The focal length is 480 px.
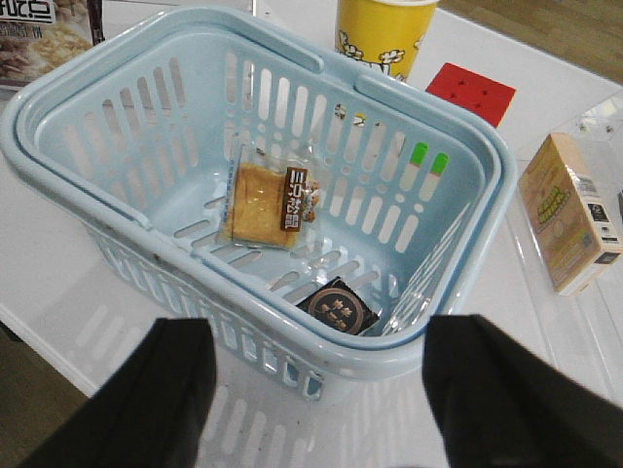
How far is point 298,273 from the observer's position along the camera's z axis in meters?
0.472

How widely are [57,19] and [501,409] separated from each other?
0.604 metres

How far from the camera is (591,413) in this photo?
0.073 m

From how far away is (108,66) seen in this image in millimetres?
363

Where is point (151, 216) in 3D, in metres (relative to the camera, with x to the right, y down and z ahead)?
(-0.159, -0.006, 0.486)

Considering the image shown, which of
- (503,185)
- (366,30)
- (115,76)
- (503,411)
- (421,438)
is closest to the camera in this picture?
(503,411)

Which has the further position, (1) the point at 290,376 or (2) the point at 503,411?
(1) the point at 290,376

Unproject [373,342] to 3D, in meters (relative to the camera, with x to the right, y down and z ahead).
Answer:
(0.033, 0.060, 0.242)

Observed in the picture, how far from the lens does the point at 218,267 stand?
26.1 centimetres

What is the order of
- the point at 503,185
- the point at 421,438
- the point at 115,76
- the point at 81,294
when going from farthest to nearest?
the point at 81,294 > the point at 421,438 > the point at 115,76 > the point at 503,185

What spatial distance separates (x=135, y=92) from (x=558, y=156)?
0.416m

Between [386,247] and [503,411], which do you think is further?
[386,247]

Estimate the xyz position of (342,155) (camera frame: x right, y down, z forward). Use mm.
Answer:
(31, -61, 434)

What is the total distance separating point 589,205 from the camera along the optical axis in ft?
1.502

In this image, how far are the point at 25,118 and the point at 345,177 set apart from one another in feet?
0.848

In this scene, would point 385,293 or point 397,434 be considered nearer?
point 397,434

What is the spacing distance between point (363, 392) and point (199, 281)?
22.2 cm

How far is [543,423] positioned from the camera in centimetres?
7.6

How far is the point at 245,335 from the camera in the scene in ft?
1.178

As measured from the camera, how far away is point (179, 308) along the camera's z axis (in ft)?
1.321

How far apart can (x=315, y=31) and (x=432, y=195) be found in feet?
1.470

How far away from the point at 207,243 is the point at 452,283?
27.9 centimetres

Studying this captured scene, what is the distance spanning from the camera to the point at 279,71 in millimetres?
413
